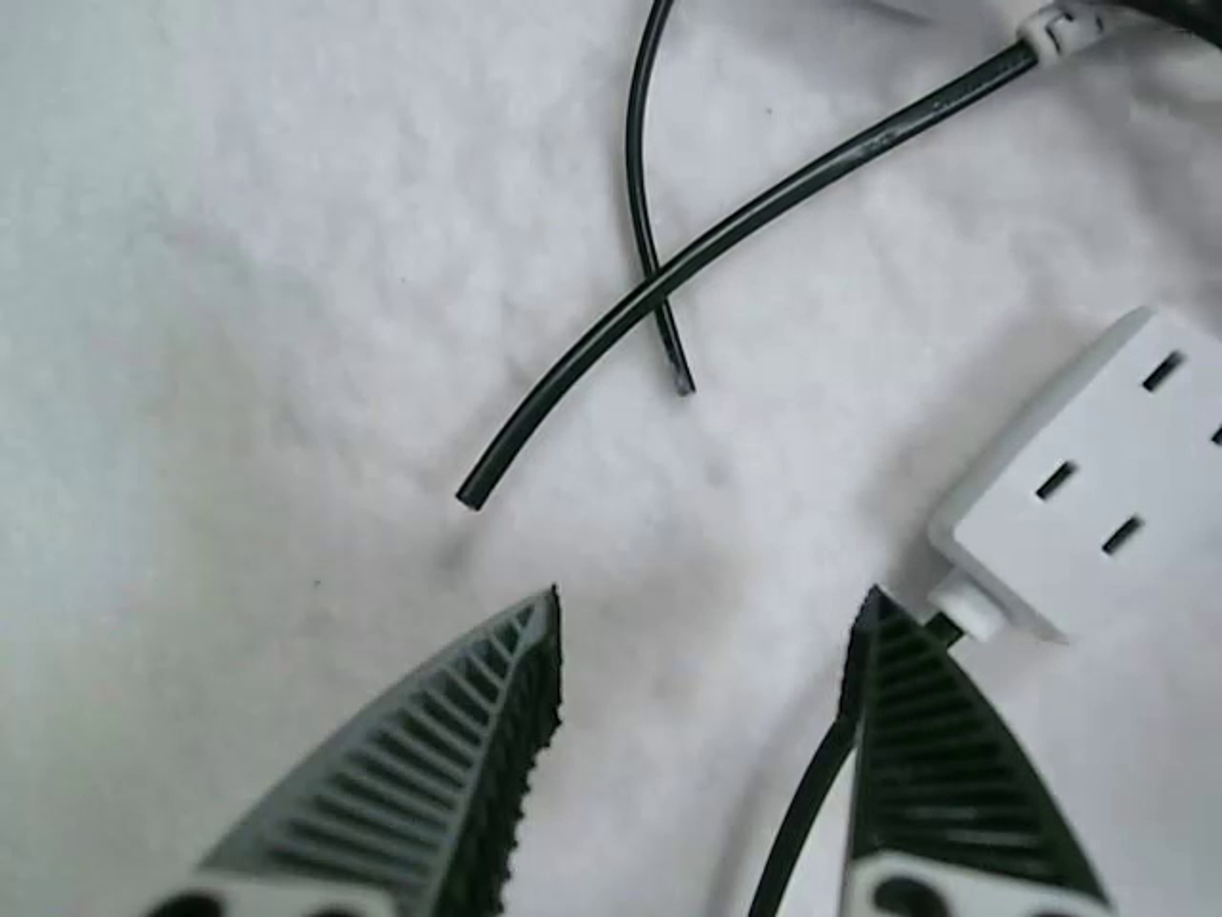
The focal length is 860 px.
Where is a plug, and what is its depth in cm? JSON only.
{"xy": [1083, 520], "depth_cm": 14.3}
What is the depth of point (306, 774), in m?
0.09
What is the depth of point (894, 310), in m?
0.15
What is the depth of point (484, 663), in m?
0.10
